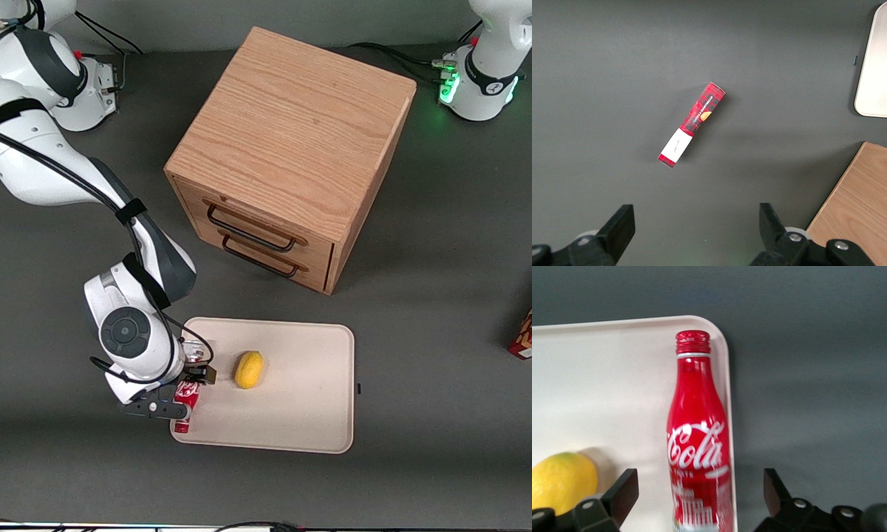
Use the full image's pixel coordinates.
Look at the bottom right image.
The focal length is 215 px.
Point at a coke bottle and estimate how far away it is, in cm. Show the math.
Position in the image: (697, 449)
Edge pixels: (666, 433), (728, 430)
Span in pixels = √((728 - 666)² + (433 - 430)²) = 62 px
Actual span ≈ 5.0 cm
Depth = focal length · actual span / span in pixels = 215 · 5.0 / 62 = 17.3 cm
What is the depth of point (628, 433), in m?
0.21
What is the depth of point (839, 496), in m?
0.22
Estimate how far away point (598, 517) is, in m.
0.08
